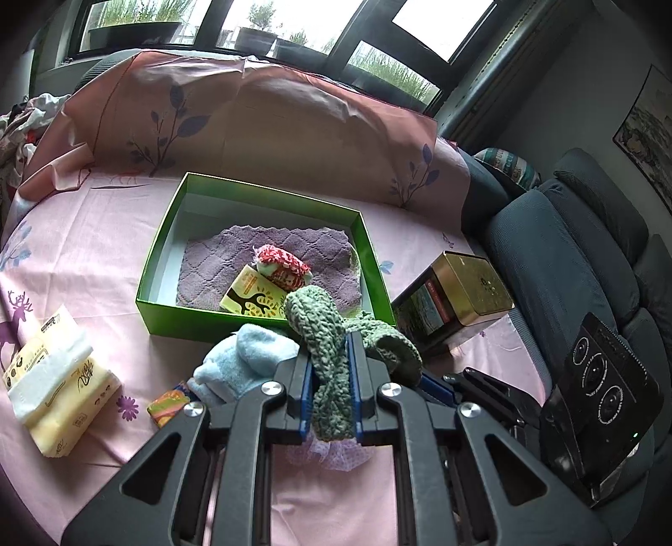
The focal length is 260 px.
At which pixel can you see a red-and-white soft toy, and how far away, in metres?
[283,264], 0.275 metres

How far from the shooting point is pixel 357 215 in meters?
0.40

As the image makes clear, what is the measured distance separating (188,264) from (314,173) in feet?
1.14

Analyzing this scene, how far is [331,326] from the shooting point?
4.22 inches

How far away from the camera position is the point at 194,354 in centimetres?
23.4

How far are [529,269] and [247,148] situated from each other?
91.0cm

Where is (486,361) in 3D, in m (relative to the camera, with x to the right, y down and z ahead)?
(0.300, 0.174, 0.433)

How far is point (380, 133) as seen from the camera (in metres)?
0.54

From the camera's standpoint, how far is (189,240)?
12.03 inches

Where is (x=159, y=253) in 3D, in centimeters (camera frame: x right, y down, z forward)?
(-19.3, -2.4, 23.1)

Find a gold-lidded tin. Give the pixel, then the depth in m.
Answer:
(457, 294), 0.271 m

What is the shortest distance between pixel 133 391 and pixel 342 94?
0.65 m

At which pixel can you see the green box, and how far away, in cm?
(167, 234), 25.6 cm

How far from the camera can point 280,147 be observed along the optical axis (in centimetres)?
46.6

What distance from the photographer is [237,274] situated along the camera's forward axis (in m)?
0.29

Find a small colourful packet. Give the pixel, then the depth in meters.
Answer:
(167, 405), 0.169 meters

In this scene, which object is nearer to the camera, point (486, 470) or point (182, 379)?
point (486, 470)

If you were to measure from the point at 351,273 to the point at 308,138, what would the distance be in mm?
313

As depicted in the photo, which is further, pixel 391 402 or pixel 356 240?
pixel 356 240

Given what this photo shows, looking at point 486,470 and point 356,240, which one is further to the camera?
point 356,240

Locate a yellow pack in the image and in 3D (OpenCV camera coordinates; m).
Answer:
[251,298], at (-0.090, 0.025, 0.263)

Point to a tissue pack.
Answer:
[50,382]

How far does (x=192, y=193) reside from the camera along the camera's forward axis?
0.31 meters
